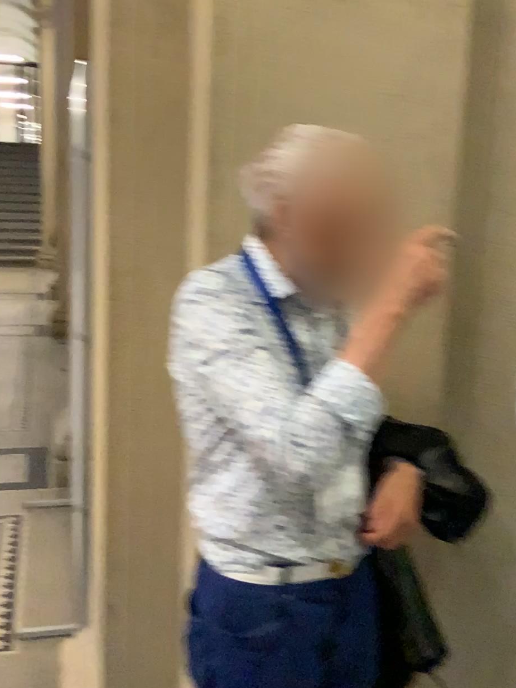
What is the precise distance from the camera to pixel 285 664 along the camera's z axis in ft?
4.62

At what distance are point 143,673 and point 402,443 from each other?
0.91 meters

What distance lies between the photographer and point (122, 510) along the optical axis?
6.71 ft

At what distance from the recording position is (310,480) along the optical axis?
4.32ft

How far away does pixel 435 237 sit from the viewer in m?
1.34

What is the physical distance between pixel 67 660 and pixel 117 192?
135 cm

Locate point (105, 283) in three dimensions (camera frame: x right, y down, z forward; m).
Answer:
(-0.35, -0.14, 2.01)

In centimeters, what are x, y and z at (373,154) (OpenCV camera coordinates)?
(23, -38, 179)

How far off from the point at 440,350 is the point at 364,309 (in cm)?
78

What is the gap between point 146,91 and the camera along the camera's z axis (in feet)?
6.04

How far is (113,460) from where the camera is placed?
2.04 m

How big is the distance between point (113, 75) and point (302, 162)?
727 millimetres

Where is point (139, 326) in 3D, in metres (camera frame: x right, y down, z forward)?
(-0.26, -0.04, 1.94)

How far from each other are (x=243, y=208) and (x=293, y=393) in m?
0.52

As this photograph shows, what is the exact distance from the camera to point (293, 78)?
1.73 meters

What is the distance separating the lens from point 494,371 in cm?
207

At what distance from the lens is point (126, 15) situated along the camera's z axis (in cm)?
182

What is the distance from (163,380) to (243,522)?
63 cm
